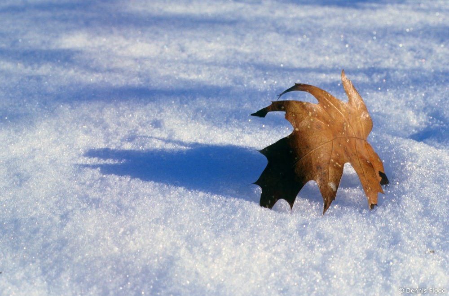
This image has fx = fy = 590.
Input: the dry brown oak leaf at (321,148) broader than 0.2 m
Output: no
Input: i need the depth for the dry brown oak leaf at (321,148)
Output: about 0.457 m
